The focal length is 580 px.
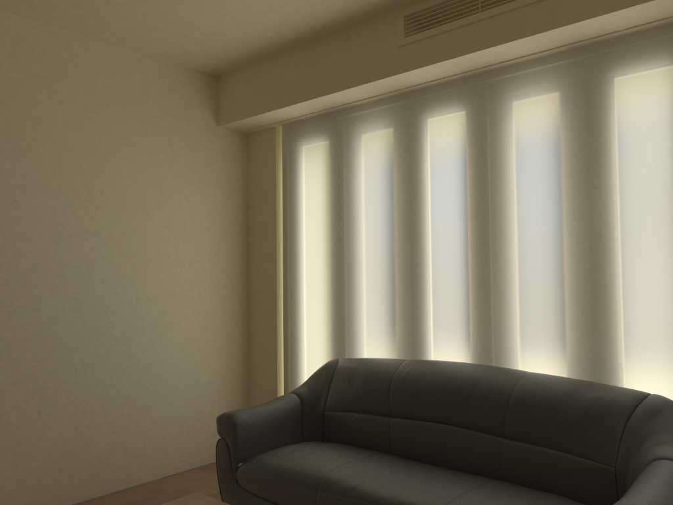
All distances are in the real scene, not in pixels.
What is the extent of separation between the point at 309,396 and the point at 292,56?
231 centimetres

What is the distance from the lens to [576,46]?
9.98 ft

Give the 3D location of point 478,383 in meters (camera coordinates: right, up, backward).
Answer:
(0.73, -0.67, -2.98)

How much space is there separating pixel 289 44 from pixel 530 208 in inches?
78.3

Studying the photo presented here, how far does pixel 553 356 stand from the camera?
309cm

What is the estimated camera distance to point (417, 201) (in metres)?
3.68

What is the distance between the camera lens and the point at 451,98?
353 cm

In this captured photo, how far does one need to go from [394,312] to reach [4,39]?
2883mm

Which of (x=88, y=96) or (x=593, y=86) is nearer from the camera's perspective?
(x=593, y=86)

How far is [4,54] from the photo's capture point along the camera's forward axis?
3452 mm

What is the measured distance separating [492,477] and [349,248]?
5.85 ft

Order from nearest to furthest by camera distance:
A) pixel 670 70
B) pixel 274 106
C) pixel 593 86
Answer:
pixel 670 70 < pixel 593 86 < pixel 274 106

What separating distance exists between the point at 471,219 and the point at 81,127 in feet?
8.36

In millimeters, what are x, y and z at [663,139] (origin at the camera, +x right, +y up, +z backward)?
(1553, 535, -2768)

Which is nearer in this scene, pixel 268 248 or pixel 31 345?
pixel 31 345

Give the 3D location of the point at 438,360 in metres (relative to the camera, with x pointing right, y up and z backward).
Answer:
(0.58, -0.61, -3.31)

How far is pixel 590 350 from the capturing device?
9.72 feet

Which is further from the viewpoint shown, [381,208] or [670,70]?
[381,208]

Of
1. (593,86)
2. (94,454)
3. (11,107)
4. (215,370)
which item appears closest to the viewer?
(593,86)

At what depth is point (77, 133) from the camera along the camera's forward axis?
12.3 feet

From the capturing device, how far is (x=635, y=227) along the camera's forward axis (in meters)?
2.84

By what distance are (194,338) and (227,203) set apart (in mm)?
1094

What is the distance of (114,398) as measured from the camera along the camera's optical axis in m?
3.88
